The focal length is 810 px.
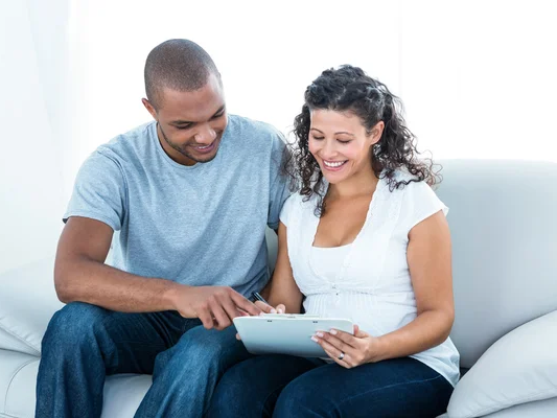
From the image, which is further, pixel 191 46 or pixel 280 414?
pixel 191 46

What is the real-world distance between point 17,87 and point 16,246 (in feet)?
2.16

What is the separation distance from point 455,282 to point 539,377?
0.49m

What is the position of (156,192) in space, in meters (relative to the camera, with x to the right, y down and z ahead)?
(-0.31, -0.04, 2.04)

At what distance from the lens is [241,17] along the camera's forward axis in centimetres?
300

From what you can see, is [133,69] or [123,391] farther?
[133,69]

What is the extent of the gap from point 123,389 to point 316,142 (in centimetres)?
72

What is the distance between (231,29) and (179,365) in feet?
5.51

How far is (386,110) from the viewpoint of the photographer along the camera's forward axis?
1903 mm

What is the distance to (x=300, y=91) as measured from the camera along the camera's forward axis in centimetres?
294

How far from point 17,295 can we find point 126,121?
1.31 metres

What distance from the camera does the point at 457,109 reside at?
8.85 ft

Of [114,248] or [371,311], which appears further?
[114,248]

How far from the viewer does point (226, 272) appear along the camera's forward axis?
2047mm

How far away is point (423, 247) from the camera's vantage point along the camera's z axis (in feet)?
5.78

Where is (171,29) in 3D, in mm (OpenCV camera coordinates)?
(-417, -702, 3157)

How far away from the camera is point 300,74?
9.57 feet

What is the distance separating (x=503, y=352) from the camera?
1.68 metres

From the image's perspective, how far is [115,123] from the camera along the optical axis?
131 inches

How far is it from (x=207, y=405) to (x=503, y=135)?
1450 mm

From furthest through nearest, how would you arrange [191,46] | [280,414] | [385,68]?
[385,68] → [191,46] → [280,414]

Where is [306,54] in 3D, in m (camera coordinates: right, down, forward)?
(0.10, -0.55, 2.89)

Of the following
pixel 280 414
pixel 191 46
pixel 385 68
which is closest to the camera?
pixel 280 414
